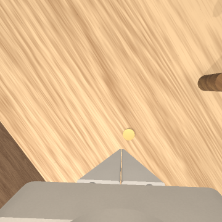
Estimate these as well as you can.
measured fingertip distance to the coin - 0.117 metres
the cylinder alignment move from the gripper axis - right: 0.130 metres and up: 0.078 metres
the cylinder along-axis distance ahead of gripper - 0.059 metres
